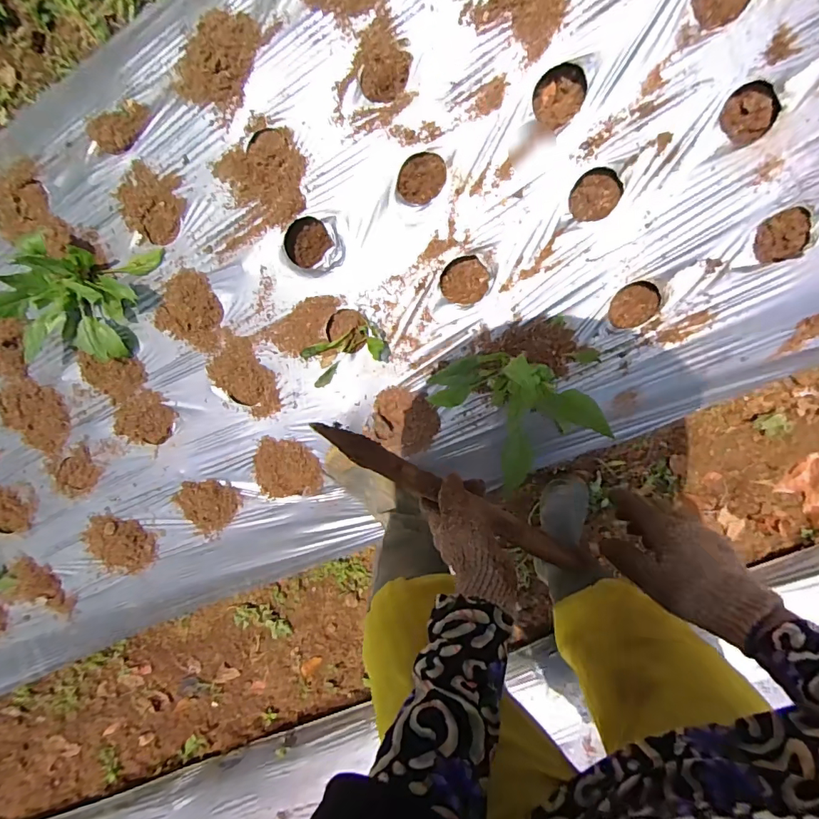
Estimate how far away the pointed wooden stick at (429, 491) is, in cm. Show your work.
Endpoints: (309, 423), (585, 567)
True span ~ 33.6 cm
Apparent span = sqrt((585 - 309)**2 + (567 - 423)**2) = 311 px
Focal length ~ 490 px
Distance = focal length * true span / apparent span = 490 * 33.6 / 311 = 52.9 cm
